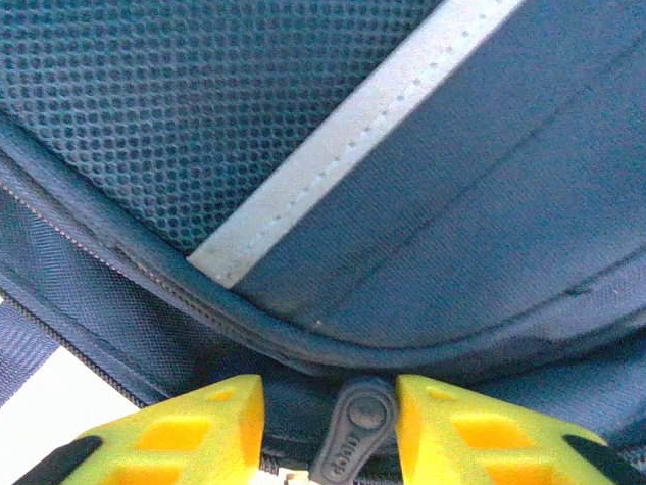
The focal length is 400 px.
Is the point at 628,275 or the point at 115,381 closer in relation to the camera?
the point at 628,275

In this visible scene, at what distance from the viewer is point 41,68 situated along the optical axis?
69 mm

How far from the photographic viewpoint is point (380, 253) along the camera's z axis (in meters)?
0.08

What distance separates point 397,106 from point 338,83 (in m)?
0.01

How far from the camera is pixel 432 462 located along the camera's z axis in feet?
0.21

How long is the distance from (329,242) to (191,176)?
2.8 centimetres

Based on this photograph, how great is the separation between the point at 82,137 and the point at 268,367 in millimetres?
63

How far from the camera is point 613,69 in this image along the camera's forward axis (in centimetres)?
7.1

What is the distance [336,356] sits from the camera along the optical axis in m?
0.08

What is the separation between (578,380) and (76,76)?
12.0cm

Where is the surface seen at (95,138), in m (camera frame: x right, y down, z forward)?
(-0.040, -0.018, 0.070)

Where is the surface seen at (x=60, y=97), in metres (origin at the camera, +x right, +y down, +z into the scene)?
(-0.046, -0.025, 0.069)

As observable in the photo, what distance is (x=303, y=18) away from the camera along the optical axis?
0.07 meters

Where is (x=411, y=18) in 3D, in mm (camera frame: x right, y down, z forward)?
(15, -39, 69)

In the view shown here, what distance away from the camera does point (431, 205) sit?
0.247ft

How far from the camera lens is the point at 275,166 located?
0.245 ft

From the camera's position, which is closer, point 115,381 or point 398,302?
point 398,302

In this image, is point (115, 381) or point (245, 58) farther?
point (115, 381)

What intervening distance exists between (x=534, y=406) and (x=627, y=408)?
21 millimetres

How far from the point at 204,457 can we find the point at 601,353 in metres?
0.09

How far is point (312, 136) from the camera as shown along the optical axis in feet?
0.23
